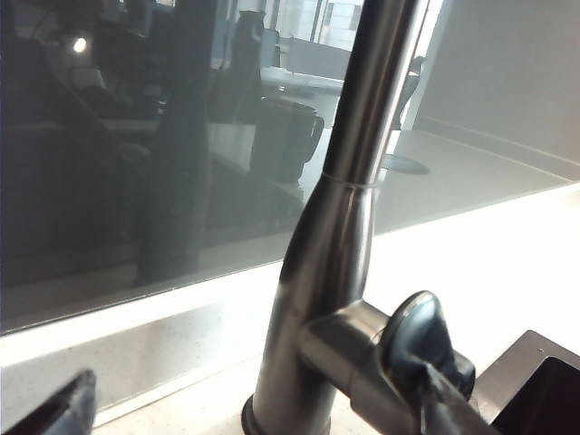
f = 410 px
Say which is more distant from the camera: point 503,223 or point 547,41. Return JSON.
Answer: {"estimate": "point 503,223"}
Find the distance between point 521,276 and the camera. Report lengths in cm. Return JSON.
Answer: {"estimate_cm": 47.8}
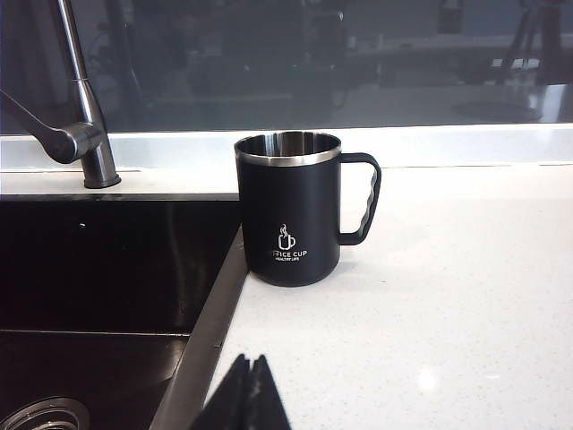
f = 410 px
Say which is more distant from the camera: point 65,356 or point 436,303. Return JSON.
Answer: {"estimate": "point 65,356"}
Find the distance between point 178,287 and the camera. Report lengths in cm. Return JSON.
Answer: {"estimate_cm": 54.4}
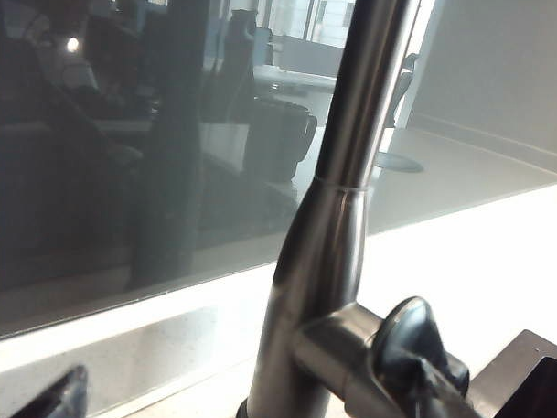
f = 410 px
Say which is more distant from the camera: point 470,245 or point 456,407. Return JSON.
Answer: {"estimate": "point 470,245"}
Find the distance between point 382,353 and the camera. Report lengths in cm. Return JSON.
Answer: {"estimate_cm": 9.1}
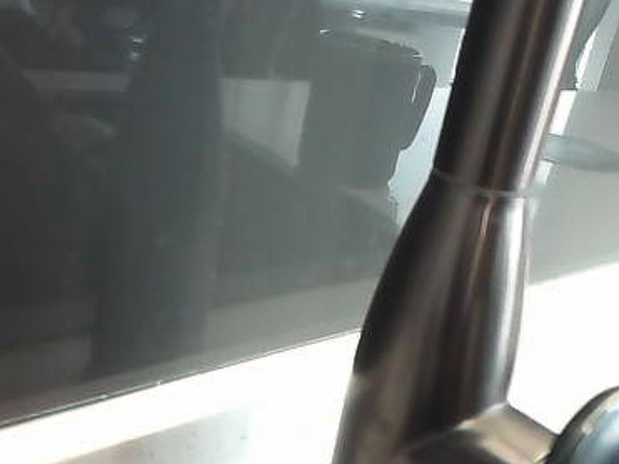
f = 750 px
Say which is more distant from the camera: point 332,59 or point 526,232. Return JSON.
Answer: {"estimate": "point 332,59"}
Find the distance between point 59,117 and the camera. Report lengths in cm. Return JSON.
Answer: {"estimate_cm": 19.8}
